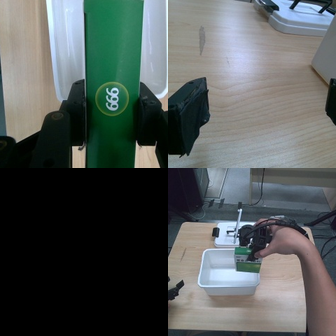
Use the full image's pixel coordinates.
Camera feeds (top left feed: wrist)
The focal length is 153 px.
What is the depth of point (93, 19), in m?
0.072
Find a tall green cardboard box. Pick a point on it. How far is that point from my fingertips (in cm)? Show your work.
Where the fingertips would meet: at (106, 92), depth ≈ 11.2 cm
Tall green cardboard box: at (113, 70), depth ≈ 7.6 cm
Ahead = object depth - fingertip depth = 7.6 - 11.2 = -3.6 cm
Right of the fingertips ≈ 0.1 cm
Down from the fingertips ≈ -1.3 cm
Total distance = sqrt(ahead^2 + right^2 + down^2) = sqrt((-3.6)^2 + 0.1^2 + (-1.3)^2) = 3.8 cm
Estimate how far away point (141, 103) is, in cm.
8.0
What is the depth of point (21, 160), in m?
0.062
